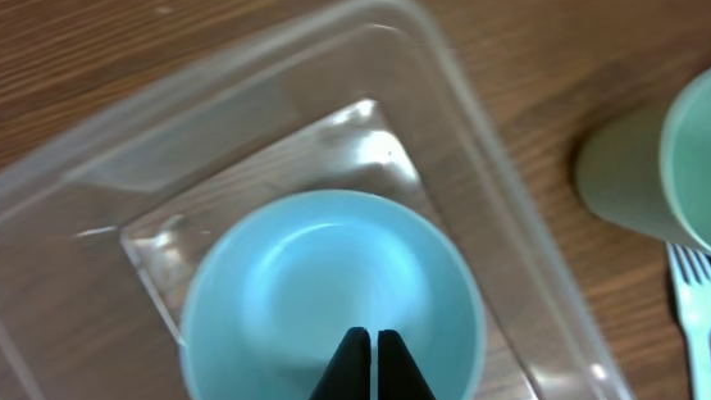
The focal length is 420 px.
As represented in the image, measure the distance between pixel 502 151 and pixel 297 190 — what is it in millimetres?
118

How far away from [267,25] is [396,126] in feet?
0.298

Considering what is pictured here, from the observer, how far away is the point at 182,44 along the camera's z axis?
0.759ft

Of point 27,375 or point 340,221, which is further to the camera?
point 27,375

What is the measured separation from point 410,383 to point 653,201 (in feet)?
0.483

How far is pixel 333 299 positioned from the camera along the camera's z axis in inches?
8.49

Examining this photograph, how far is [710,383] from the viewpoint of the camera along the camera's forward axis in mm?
229

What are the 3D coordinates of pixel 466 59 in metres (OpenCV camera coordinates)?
(0.063, -0.079, 0.232)

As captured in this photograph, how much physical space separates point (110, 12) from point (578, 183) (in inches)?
10.90

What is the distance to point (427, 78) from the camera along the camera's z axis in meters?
0.232

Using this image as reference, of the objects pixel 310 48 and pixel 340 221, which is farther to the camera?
pixel 310 48

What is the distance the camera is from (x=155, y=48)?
0.759 ft

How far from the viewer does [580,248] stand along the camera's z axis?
23.4cm

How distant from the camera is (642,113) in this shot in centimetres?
18.0

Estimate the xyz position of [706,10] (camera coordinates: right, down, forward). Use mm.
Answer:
(206, -111, 231)

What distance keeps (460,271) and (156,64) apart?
0.636ft

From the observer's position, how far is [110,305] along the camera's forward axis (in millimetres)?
234

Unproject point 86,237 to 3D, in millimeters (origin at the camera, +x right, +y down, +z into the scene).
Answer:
(-147, 21, 233)

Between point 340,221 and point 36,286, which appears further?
point 36,286

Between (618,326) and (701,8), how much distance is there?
0.632 feet

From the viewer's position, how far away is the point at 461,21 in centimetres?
23.2
